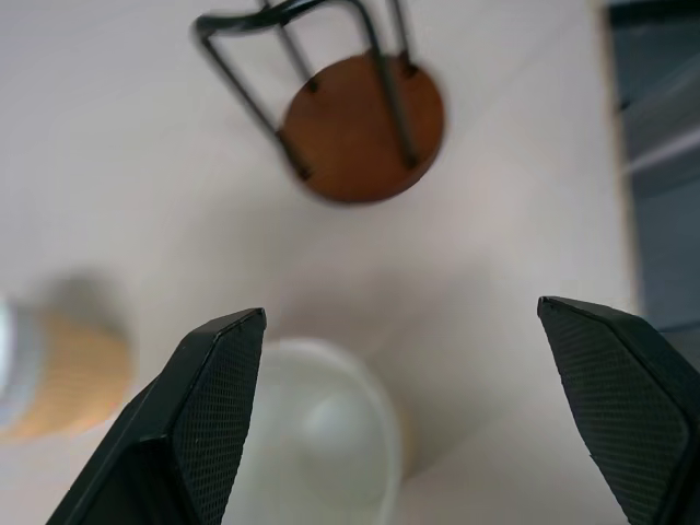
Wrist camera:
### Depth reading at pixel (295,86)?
26.0 centimeters

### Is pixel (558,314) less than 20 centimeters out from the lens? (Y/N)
Y

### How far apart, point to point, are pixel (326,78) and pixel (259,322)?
19.7 centimeters

